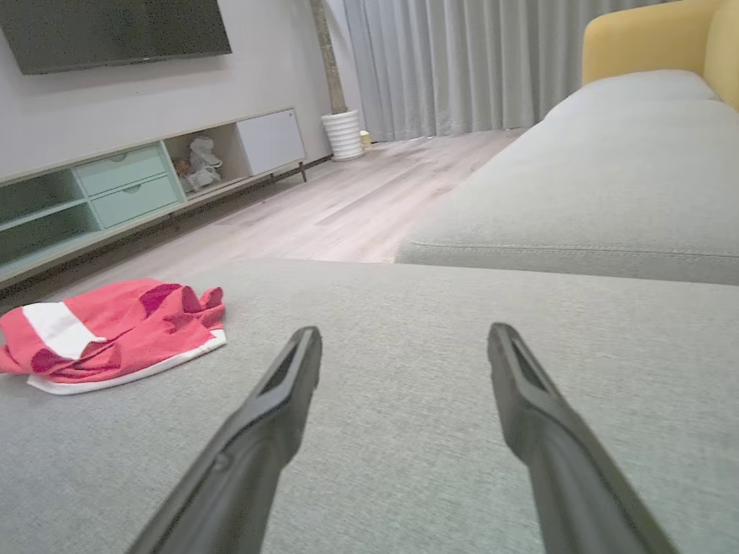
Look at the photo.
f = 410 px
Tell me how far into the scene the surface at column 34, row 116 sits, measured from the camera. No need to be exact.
1.98 metres
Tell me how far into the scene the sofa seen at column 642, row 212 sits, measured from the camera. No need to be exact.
0.48 metres
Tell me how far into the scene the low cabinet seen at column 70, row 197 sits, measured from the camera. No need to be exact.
1.92 metres
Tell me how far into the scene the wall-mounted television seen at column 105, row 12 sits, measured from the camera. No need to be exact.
2.13 metres
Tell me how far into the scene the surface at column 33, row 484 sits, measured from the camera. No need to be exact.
0.26 metres
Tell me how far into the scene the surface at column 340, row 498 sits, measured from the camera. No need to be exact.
0.19 metres
